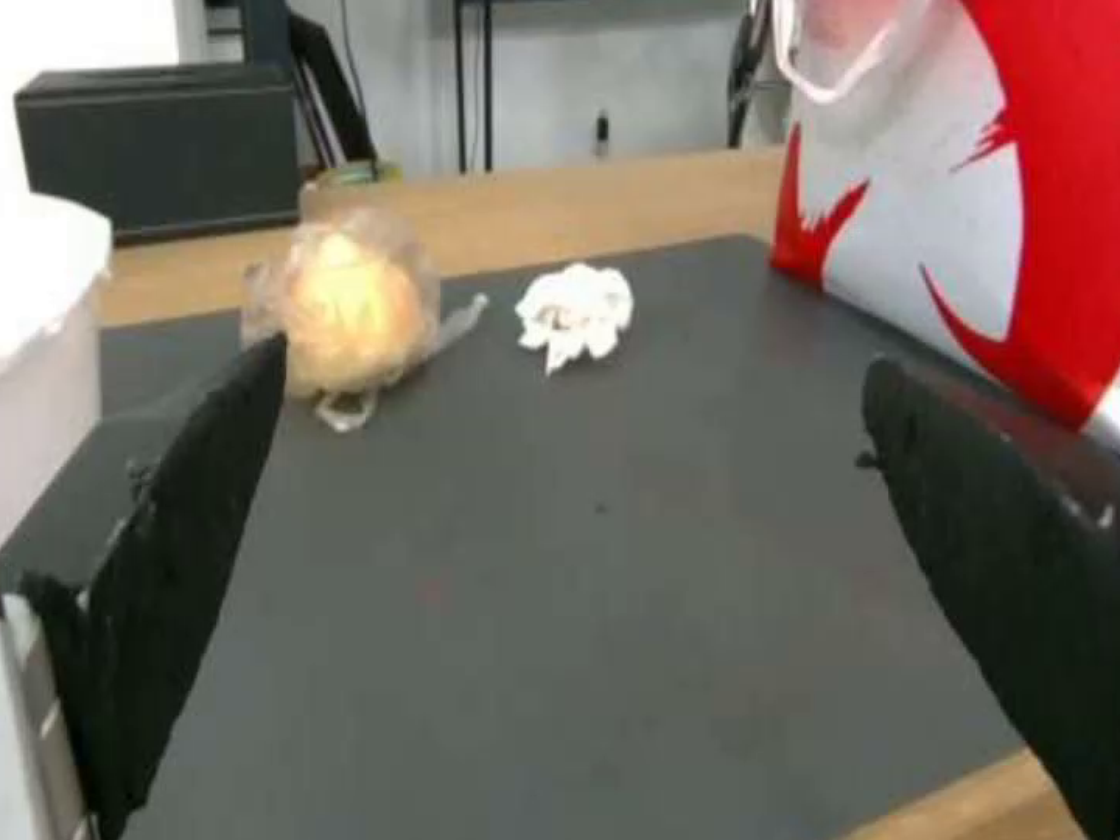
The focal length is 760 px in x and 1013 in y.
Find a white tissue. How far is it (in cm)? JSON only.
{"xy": [574, 311], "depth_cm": 41.0}
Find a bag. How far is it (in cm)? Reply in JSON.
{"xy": [1025, 66], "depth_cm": 32.0}
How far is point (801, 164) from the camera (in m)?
0.48
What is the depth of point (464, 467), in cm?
33.3
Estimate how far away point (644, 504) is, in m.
0.31
